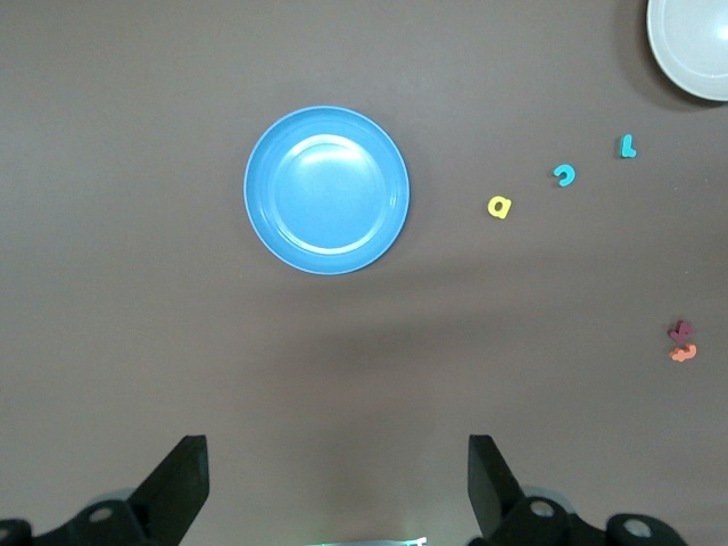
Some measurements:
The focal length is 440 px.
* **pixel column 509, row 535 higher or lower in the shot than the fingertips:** lower
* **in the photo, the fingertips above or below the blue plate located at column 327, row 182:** below
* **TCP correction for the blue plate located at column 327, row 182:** 2 inches to the left; 6 inches up
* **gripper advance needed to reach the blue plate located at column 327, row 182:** 15 inches
